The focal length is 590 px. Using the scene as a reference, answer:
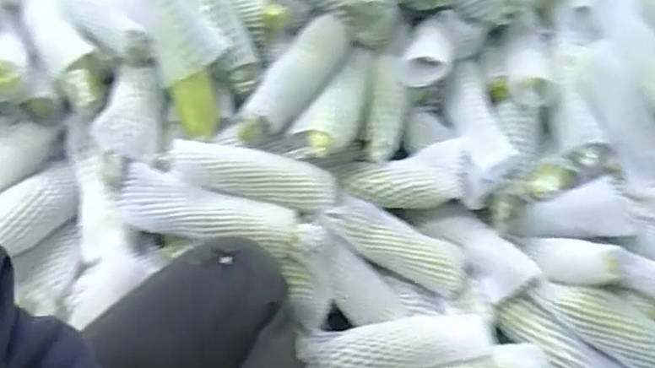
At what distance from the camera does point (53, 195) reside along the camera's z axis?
0.747 metres

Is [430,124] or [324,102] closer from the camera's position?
[324,102]

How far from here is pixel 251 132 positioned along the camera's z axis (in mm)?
800

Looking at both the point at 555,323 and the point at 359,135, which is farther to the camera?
the point at 359,135

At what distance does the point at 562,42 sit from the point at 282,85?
44.3 cm

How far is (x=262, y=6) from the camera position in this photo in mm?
828

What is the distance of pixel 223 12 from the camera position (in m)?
0.820

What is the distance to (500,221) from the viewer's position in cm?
81.6

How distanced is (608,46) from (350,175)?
1.354 feet

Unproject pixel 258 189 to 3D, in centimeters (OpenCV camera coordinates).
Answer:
(-9.1, 0.7, 77.8)

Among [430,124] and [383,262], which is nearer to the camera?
[383,262]

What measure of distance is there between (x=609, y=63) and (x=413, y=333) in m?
0.476

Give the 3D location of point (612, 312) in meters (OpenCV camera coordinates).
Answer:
(0.370, 0.167, 0.761)

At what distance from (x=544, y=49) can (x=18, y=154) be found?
773 mm

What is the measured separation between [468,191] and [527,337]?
21.0 cm

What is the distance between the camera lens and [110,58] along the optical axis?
795 mm

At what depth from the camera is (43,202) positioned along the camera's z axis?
740 millimetres

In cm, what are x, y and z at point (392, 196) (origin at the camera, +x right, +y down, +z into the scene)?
(9.3, 1.7, 83.0)

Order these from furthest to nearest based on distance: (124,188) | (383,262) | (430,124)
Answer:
(430,124) → (383,262) → (124,188)

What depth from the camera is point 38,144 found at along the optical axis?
2.559 feet

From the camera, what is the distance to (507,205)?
813mm

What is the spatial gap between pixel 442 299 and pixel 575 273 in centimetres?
17.9

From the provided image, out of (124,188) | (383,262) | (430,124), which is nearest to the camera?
(124,188)
